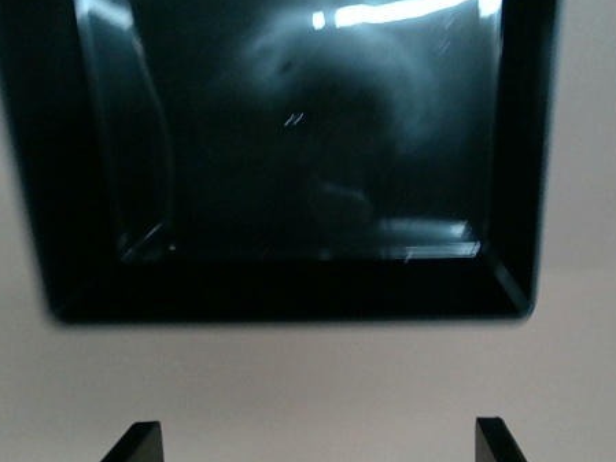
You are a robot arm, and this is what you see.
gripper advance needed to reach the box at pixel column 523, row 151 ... 8.1 inches
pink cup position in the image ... not in view
